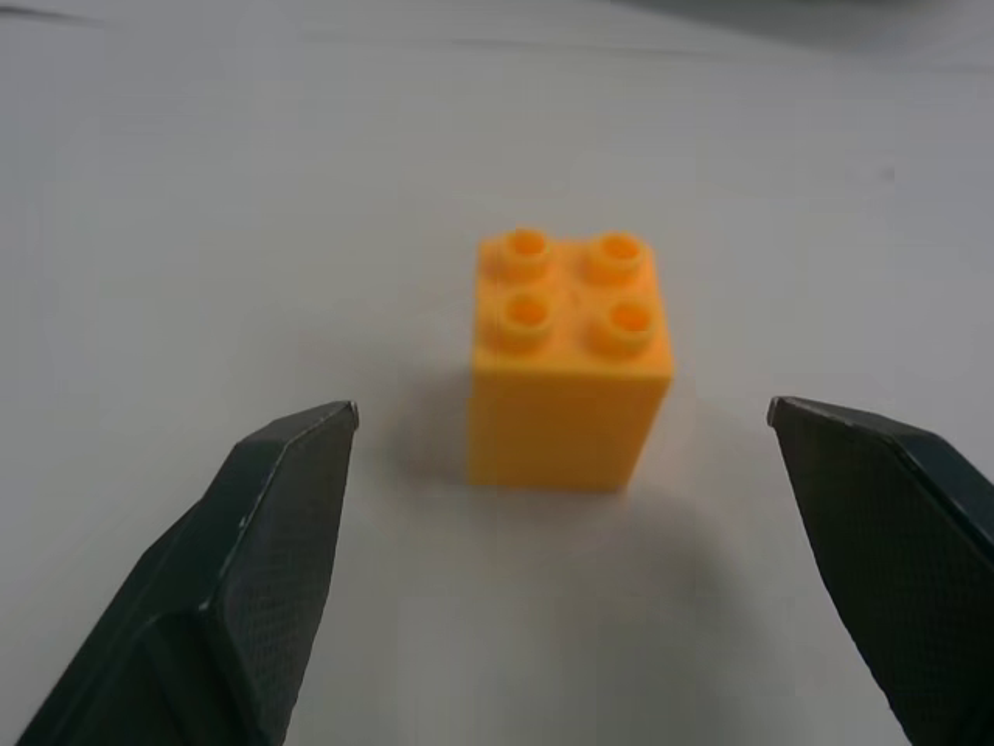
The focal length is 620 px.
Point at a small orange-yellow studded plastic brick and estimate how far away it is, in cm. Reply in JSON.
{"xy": [570, 338], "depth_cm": 9.7}
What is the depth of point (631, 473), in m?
0.112
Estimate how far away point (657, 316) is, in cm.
9.8
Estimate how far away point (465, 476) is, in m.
0.115
